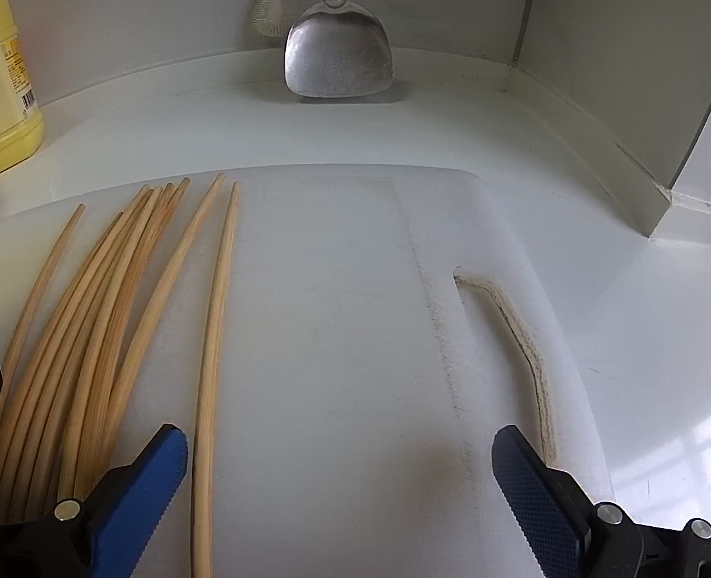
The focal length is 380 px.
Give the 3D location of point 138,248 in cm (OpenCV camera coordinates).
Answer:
(-9.9, -2.2, 15.5)

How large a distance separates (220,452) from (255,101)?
0.313 m

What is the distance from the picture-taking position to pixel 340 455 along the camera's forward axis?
0.370 feet

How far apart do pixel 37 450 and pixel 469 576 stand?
0.516 feet

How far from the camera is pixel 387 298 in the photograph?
156 mm

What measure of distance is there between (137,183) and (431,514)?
0.777ft

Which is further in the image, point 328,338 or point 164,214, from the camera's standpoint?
point 164,214

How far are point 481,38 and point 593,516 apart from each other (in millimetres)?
465

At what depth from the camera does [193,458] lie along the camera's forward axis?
105 millimetres

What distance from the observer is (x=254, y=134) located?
0.887ft

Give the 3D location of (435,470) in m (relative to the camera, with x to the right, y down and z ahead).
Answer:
(0.027, 0.058, 0.112)

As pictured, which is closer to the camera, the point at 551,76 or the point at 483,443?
the point at 483,443

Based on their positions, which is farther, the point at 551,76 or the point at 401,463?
the point at 551,76

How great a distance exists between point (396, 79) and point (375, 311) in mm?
336

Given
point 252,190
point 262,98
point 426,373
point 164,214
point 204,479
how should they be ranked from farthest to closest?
point 262,98, point 252,190, point 164,214, point 426,373, point 204,479

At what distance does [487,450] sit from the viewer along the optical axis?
0.384ft

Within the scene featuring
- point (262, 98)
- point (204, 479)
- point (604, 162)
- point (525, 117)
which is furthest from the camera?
point (525, 117)

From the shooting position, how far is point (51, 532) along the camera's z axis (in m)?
0.047

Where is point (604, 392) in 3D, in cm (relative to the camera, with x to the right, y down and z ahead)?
(11.6, 4.4, 14.3)

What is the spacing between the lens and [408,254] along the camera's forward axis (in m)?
0.174

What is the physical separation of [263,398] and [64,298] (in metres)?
0.110

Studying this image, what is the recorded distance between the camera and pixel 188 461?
0.105m

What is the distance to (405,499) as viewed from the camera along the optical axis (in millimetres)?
105
